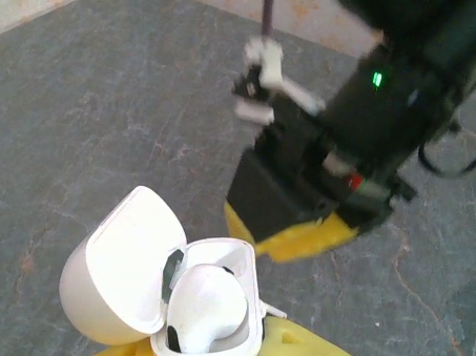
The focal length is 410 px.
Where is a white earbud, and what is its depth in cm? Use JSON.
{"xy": [207, 304], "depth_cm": 7.5}
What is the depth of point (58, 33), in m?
0.635
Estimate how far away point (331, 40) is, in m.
0.711
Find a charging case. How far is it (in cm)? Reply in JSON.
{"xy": [111, 284], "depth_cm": 7.2}
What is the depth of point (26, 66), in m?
0.568
